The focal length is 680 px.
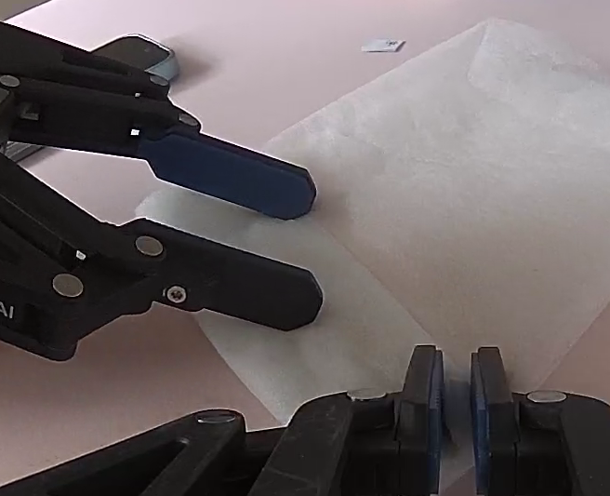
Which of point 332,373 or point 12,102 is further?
point 12,102

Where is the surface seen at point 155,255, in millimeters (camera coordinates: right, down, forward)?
(-37, 2, 167)

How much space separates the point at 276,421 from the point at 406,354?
0.121 ft

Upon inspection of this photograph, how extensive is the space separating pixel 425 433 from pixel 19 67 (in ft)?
0.589

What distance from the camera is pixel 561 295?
0.588ft

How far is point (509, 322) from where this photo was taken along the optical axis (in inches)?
6.89

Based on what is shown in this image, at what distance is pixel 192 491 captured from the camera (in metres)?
0.079

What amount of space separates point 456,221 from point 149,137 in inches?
3.98

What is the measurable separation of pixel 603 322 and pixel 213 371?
10.7 cm

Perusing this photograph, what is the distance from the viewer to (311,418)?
98 mm

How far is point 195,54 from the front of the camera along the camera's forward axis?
380 millimetres

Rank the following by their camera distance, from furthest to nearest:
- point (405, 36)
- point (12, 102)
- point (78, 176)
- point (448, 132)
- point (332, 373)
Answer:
1. point (405, 36)
2. point (78, 176)
3. point (448, 132)
4. point (12, 102)
5. point (332, 373)

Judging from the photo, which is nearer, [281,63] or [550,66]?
[550,66]

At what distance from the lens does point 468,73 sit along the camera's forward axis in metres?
0.268

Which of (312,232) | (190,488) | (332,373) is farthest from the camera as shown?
(312,232)

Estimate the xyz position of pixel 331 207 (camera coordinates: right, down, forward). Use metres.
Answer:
(0.009, -0.014, 0.231)

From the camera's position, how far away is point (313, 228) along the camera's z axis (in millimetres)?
226

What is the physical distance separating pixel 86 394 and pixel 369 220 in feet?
0.339

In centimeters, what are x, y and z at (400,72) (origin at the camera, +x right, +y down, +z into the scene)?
(3.8, -7.3, 27.9)

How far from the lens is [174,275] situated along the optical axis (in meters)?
0.170

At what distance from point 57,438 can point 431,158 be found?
5.98 inches

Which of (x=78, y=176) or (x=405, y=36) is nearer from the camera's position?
(x=78, y=176)

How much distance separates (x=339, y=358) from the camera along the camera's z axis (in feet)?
0.587
